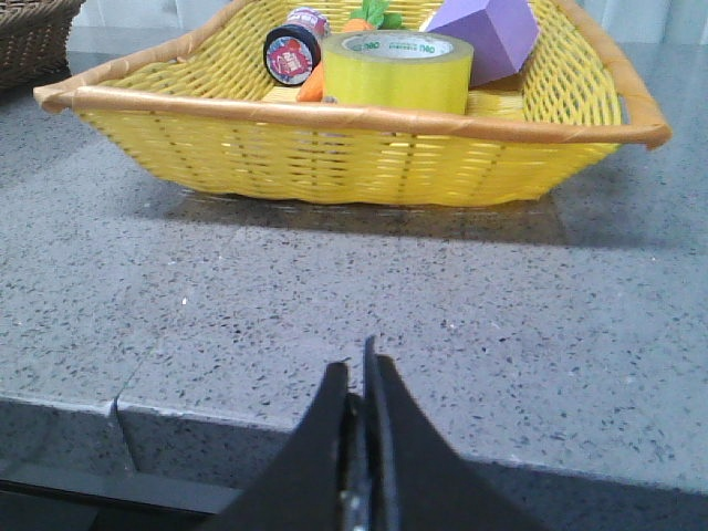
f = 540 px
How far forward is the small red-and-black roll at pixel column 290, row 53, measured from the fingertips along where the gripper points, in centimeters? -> 40 cm
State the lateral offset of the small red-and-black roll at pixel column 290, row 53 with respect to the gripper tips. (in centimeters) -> left: 6 cm
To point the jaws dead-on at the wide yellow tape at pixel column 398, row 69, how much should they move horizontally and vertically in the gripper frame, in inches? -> right: 1 in and up: 2 in
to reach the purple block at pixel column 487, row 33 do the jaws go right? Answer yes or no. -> yes
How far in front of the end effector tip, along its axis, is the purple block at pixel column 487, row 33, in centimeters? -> 35 cm
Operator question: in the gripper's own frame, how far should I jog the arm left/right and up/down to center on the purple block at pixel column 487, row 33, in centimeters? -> right: 10 cm and up: 8 cm
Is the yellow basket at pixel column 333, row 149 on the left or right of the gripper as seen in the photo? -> left
